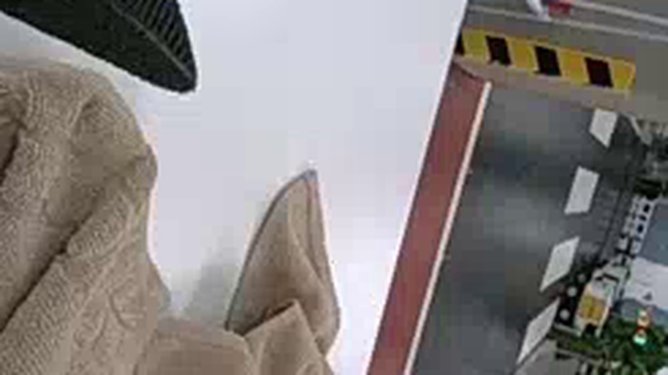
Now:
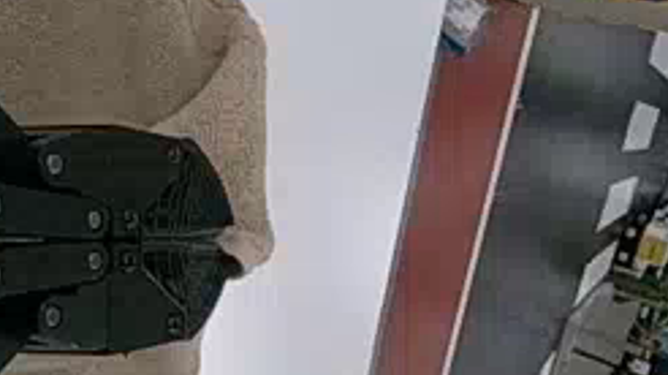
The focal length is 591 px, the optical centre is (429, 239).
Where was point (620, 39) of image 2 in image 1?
[563, 107]
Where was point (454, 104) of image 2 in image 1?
hidden
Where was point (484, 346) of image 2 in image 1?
out of view
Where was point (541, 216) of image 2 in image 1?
[488, 275]
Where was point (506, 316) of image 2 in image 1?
out of view
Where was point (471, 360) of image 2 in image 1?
out of view
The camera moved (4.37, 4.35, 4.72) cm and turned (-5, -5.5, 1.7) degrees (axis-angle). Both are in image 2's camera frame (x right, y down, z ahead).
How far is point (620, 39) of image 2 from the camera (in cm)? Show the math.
In image 1: (563, 107)
Lens distortion: small
Without the rotation = (563, 107) rotated by (5, 5.5, -1.7) degrees = (623, 42)
Parallax in x = 623 - 620 = 3 px, too small to triangulate
Depth by eye: about 481.0 cm
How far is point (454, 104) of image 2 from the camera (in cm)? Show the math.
In image 1: hidden, so can't triangulate
Depth by eye: about 252.0 cm
